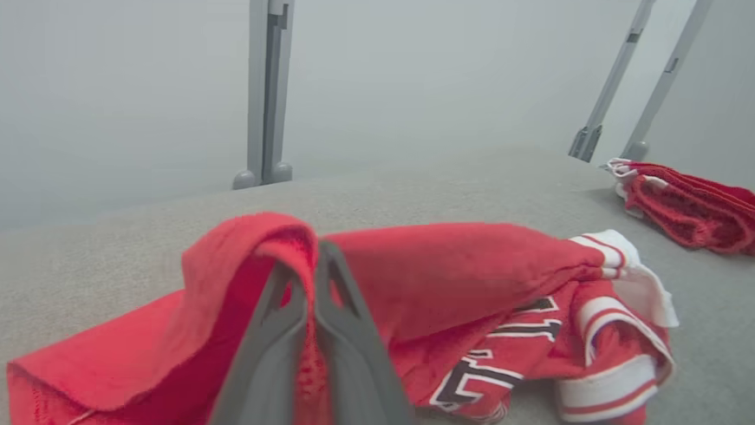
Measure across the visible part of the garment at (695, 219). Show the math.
Actual span ~ 6.7 cm
Edge pixels: (688, 246), (706, 180)
Apparent span = sqrt((706 - 688)**2 + (246 - 180)**2) = 68 px
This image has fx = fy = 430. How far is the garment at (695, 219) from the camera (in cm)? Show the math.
Depth = focal length * actual span / apparent span = 430 * 6.7 / 68 = 42.4 cm
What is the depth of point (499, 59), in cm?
90.1
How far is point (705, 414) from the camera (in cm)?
24.8
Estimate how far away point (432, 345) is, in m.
0.217
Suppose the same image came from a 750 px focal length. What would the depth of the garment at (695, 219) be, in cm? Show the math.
Depth = focal length * actual span / apparent span = 750 * 6.7 / 68 = 73.9 cm
